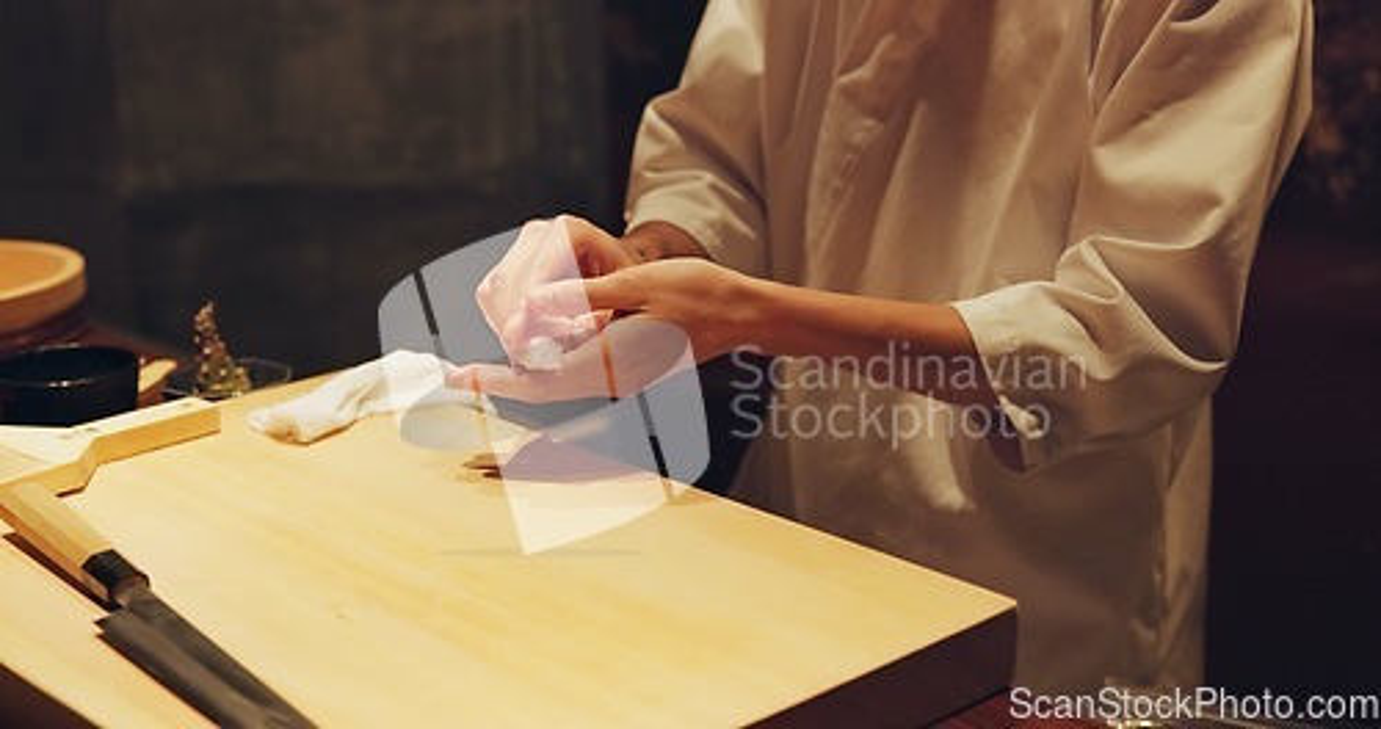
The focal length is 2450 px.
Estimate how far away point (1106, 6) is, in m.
1.62
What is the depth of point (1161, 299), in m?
1.56
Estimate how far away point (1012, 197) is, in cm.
169.2
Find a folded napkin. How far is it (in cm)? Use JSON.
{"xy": [365, 396], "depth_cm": 157.0}
